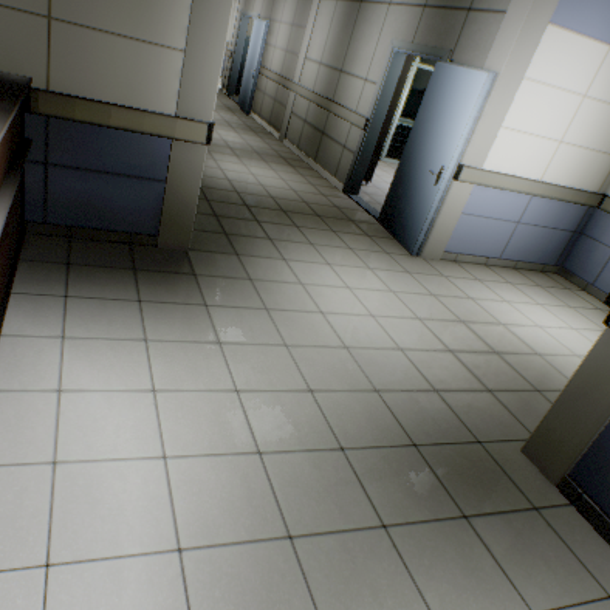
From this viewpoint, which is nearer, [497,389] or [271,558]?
[271,558]

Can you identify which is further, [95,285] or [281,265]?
[281,265]

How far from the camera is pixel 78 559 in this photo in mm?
1806

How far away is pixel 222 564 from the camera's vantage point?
77.8 inches

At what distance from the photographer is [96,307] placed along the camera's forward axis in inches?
130

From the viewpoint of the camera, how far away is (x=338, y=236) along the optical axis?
20.0 ft

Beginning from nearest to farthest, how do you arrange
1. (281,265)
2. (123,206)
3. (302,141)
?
(123,206) → (281,265) → (302,141)

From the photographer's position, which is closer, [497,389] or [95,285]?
[95,285]

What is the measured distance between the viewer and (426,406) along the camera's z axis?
11.2 feet

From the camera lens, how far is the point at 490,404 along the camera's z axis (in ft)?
12.1

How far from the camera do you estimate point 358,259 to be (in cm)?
557

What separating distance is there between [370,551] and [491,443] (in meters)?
1.37

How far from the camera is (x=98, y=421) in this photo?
2.43 meters

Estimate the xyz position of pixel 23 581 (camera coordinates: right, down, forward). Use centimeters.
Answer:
(-102, 100, 168)

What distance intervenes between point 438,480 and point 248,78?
11724 mm

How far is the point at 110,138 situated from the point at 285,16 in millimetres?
8551

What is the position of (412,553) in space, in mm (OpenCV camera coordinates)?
(490, 1160, 2325)

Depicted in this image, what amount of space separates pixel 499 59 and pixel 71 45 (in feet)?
13.5

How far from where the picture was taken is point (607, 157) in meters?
6.46

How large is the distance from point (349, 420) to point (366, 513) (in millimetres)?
679

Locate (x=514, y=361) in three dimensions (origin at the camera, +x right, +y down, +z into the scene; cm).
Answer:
(178, 49, 443)

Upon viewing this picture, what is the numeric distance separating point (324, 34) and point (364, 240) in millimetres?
4951

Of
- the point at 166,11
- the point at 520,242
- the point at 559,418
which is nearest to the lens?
the point at 559,418
